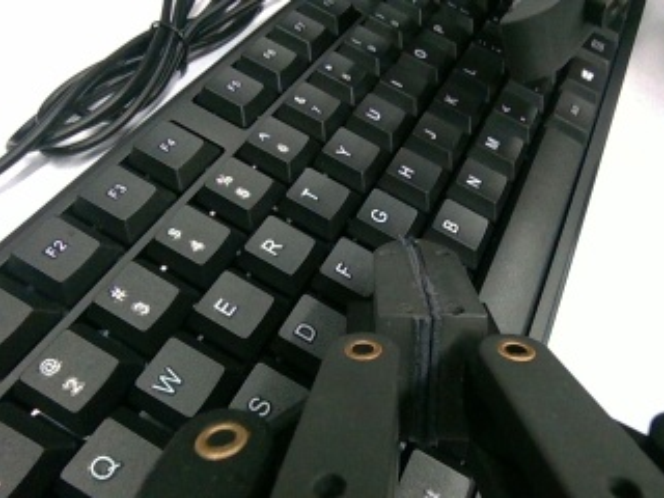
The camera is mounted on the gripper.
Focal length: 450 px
Q1. Is the spot at [254, 202] less than 8 cm away from where the picture was taken?
A1. No

Q2. Estimate depth: the spot at [308, 372]. In centimetres, please. A rough figure will do.
A2. About 10 cm

Q3. Find the depth of the spot at [11, 185]. In centimetres, please. A rough figure will do.
A3. About 14 cm

Q4. Straight-line distance, the spot at [254, 202] to the spot at [11, 185], in centimetres? A rough figure will do.
A4. About 8 cm

Q5. So how far is the spot at [104, 432] from the spot at [552, 301], in centimetres? A rough figure will do.
A5. About 11 cm

